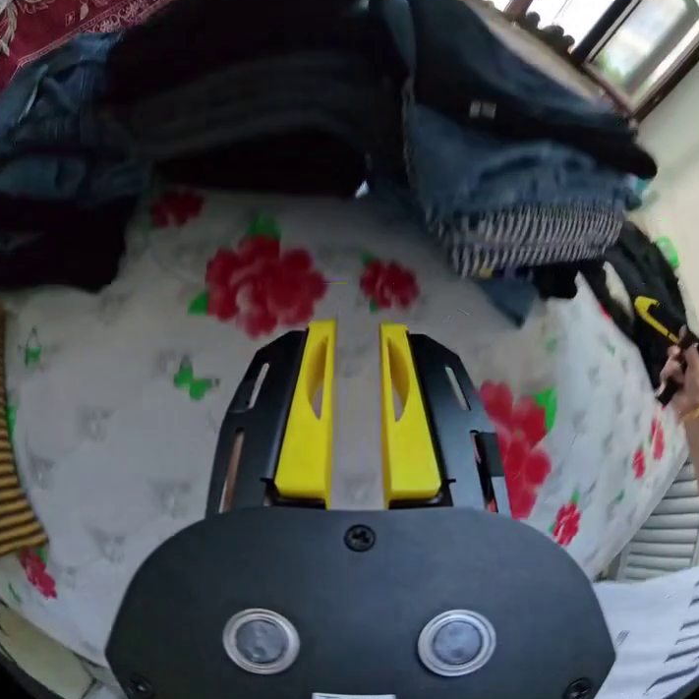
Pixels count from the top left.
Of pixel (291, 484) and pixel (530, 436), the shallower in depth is pixel (291, 484).
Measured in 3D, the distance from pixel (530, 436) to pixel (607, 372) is 25.7 centimeters.
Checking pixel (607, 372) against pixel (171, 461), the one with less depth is pixel (171, 461).
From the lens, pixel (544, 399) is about 30.3 centimeters away.
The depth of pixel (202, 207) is 28.1 centimeters.
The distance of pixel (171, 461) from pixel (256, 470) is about 19.9 centimeters.
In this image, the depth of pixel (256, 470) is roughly 6.8 centimeters.
